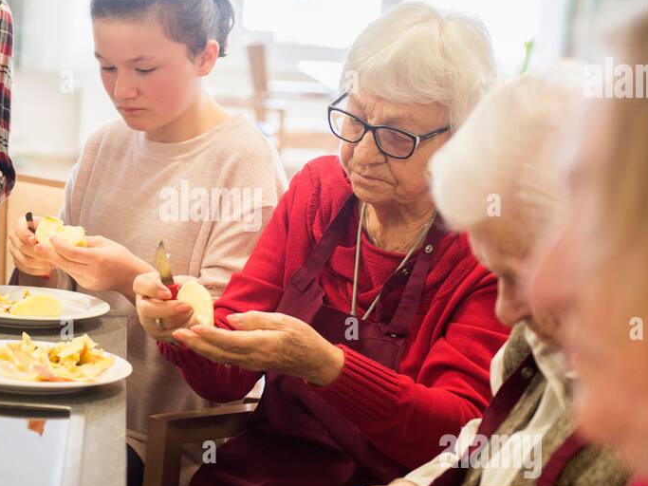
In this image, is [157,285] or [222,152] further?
[222,152]

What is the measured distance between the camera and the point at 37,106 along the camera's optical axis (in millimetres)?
7754

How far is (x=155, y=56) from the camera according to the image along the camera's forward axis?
222 cm

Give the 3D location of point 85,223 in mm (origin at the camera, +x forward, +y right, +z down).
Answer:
(2396, -488, -40)

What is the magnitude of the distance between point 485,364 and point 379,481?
0.23 m

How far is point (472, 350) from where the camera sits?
1726 mm

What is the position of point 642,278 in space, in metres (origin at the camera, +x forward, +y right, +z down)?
(0.60, 0.16, 0.02)

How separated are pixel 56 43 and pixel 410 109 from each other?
6201 millimetres

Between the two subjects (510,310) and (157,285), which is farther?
(157,285)

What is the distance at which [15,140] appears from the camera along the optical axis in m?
7.66

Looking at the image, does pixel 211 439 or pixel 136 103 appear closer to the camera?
pixel 211 439

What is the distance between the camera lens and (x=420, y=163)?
184 centimetres

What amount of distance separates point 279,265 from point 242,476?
387 millimetres

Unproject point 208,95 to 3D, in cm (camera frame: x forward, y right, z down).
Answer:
(245, -24, -31)

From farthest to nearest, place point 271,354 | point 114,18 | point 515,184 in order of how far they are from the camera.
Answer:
point 114,18 → point 271,354 → point 515,184

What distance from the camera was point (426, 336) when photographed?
181cm

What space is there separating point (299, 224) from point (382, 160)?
22 centimetres

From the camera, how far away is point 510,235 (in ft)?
3.90

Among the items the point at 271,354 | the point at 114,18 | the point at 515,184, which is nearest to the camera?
the point at 515,184

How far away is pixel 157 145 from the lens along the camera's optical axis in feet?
7.67

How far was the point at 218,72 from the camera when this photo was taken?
8.10 m

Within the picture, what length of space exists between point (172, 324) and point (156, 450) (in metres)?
0.22

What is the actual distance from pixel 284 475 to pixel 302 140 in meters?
5.31
